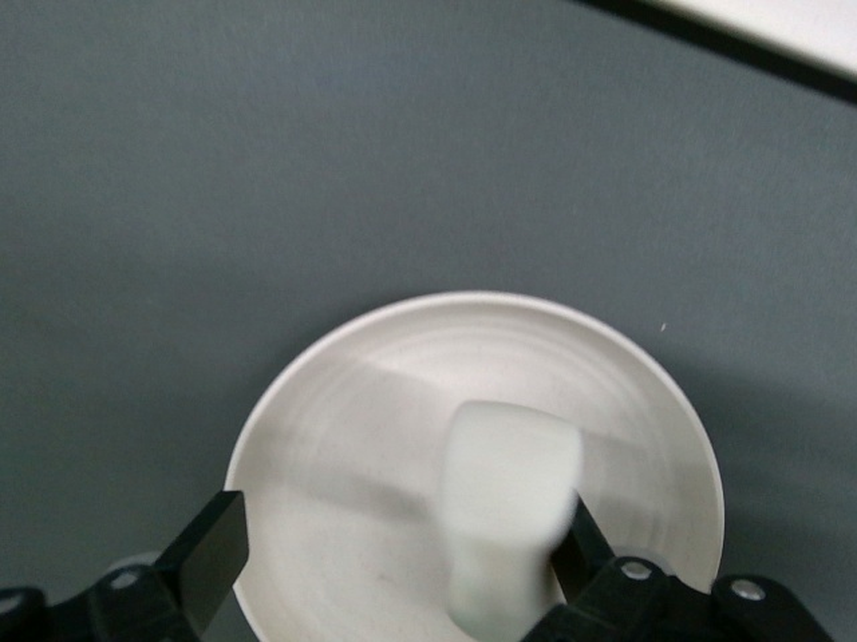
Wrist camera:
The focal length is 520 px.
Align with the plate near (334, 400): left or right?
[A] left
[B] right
[A] left

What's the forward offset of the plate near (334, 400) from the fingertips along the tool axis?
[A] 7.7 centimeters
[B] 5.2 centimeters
[B] 5.2 centimeters

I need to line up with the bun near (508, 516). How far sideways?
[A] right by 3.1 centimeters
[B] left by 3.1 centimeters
[A] right by 3.1 centimeters

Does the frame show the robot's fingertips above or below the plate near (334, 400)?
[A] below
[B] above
[A] below

